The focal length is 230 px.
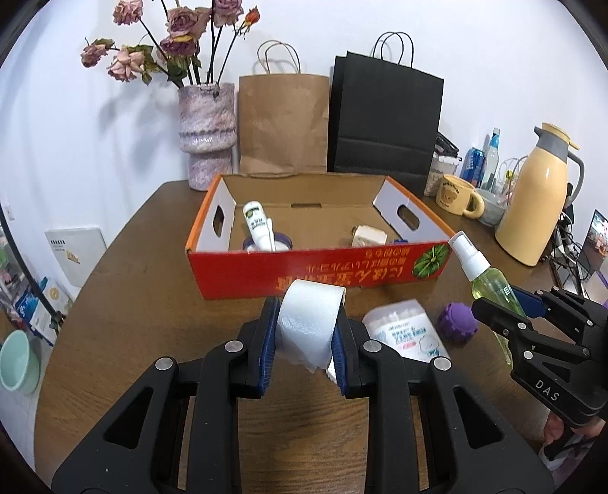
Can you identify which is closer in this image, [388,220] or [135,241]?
[135,241]

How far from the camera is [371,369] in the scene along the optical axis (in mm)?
67

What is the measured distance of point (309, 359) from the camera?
9.4 cm

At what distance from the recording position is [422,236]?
0.326 m

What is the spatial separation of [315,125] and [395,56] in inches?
12.28

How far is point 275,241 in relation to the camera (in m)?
0.327

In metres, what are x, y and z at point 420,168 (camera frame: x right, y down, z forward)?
(0.288, -0.179, 0.502)

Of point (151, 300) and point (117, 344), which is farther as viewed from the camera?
point (151, 300)

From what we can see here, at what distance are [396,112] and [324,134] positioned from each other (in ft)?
0.563

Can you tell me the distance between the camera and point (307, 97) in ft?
1.443

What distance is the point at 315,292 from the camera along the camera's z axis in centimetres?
10.4

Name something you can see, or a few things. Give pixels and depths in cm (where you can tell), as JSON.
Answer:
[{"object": "white bottle", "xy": [258, 228], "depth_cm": 30.0}, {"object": "printed label", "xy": [407, 331], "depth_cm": 17.8}, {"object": "small pale block", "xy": [369, 238], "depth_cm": 29.8}, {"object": "purple cap", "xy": [456, 323], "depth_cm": 21.0}, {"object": "red cardboard box", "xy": [304, 274]}, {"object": "table", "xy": [133, 323], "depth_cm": 20.0}]

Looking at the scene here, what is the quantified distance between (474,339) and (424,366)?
0.230m

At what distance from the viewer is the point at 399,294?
0.890 ft

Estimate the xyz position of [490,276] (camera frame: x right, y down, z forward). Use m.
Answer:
(0.144, 0.027, 0.135)

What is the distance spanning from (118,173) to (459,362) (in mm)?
850

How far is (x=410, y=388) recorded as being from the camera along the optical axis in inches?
2.36

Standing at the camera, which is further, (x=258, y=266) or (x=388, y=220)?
(x=388, y=220)
